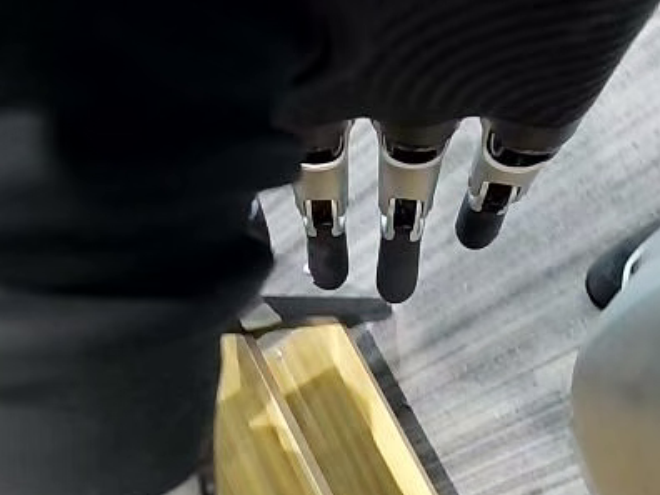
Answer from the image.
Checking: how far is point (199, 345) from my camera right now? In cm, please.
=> 5.8 cm or so.
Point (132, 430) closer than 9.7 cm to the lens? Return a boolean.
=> True
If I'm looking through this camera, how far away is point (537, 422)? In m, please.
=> 0.490 m, roughly.
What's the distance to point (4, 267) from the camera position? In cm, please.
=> It's about 4.7 cm away.
